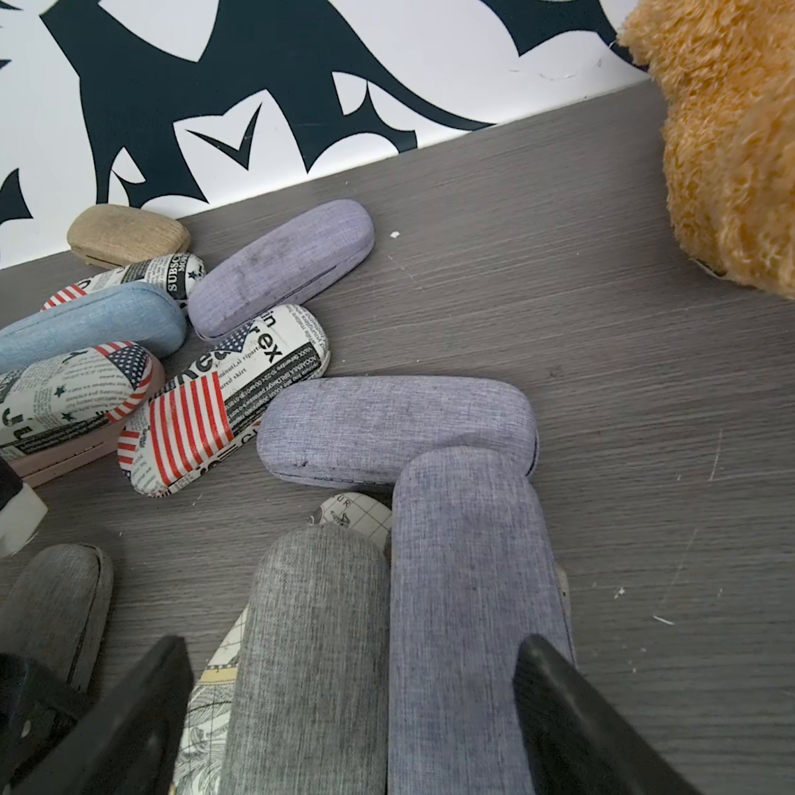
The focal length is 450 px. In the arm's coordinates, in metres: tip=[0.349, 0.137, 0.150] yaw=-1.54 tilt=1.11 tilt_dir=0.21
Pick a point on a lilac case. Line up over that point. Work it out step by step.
Lilac case: pixel (468, 620)
Going straight down, the gripper lands at: (425, 684)
Error right in the picture ≈ 0.016 m
Error up in the picture ≈ 0.018 m
Picture right, in the arm's axes = (cos(yaw), sin(yaw)) = (cos(-1.54), sin(-1.54)) = (0.031, -1.000)
Picture up, in the arm's axes = (-sin(yaw), cos(yaw)) = (1.000, 0.031)
Move = error right × picture right + error up × picture up = 0.016 × (0.031, -1.000) + 0.018 × (1.000, 0.031) = (0.018, -0.015) m
New position = tip + move = (0.349, 0.137) + (0.018, -0.015) = (0.367, 0.122) m
Distance to move = √(0.018² + (-0.015)²) = 0.023 m
Lined up before moving (within 0.02 m)? 0.023 ≥ 0.02, so no
